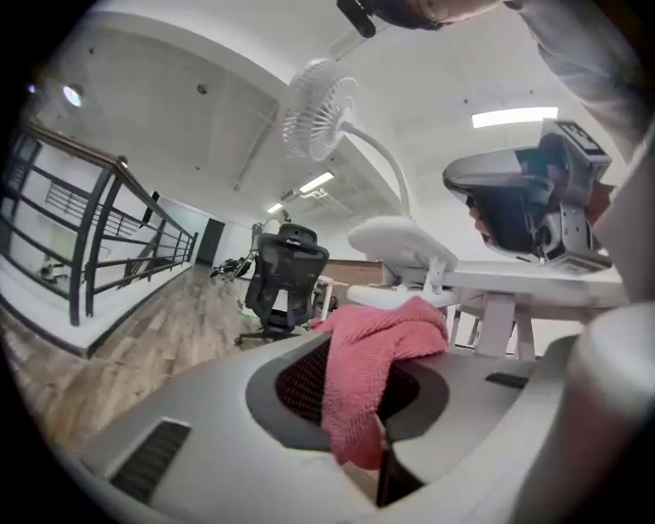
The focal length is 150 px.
Seen from the camera, the surface at x=265, y=151 lies at a depth of 10.6 ft.
Between the surface at x=466, y=256 and the surface at x=340, y=228, the nearer to the camera turns out to be the surface at x=466, y=256.
The camera is separated from the surface at x=355, y=210 by 14.2 ft.
Looking at the surface at x=322, y=214 and the surface at x=290, y=287, the one further back is the surface at x=322, y=214.
